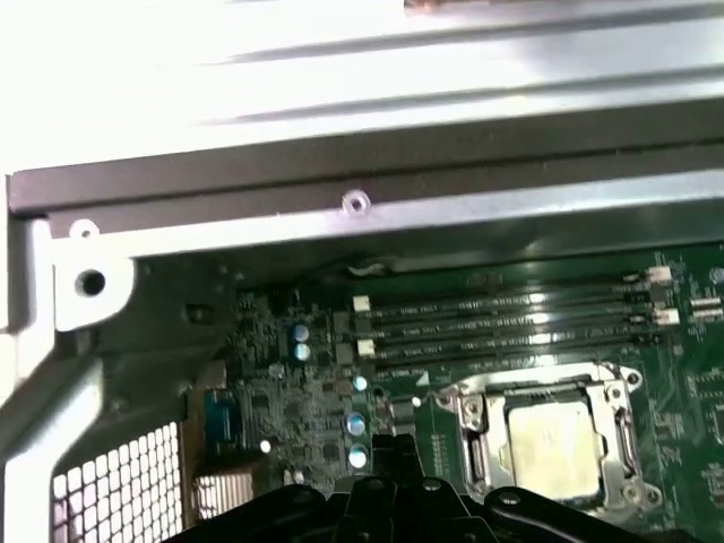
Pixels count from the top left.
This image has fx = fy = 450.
Along the viewing direction, how far away is the cover @ (488,453)?
=> Estimated at 211 millimetres.
The spot at pixel (515,520) or the chip @ (556,448): which one is farther away from the camera?
=> Looks like the chip @ (556,448).
i need the depth for the socket @ (450,398)
=> That's 219 millimetres.
depth from camera for the spot at pixel (421,78)
=> Roughly 263 millimetres from the viewpoint.
From the camera, how far is the spot at pixel (195,440)?
=> I'd say 198 millimetres.
How much greater is the camera distance to the spot at pixel (648,337) than to the spot at pixel (274,146)?
=> I'd say 137 millimetres.
